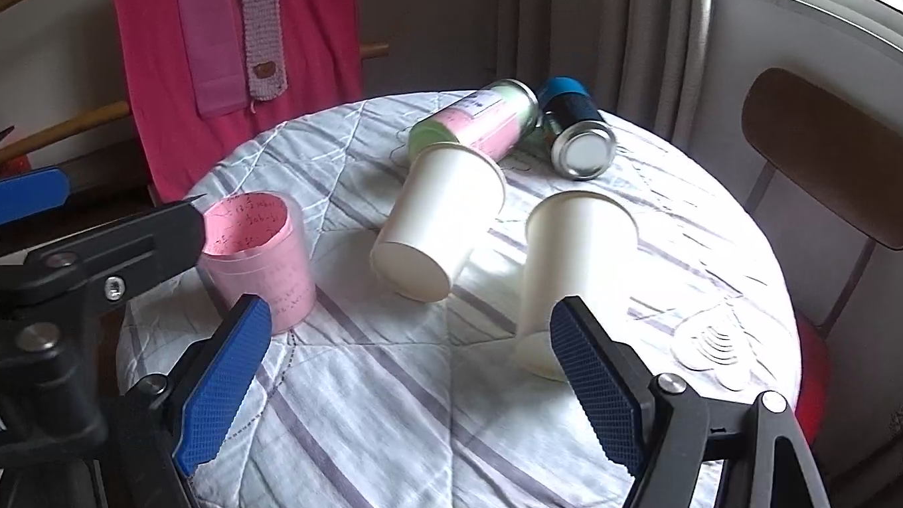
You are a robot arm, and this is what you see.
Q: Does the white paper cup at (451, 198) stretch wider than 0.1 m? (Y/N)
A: N
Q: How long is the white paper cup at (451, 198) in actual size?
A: I'd put the white paper cup at (451, 198) at 0.105 m.
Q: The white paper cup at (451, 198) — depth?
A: Depth: 0.248 m.
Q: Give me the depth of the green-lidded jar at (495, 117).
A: I'd estimate 0.352 m.
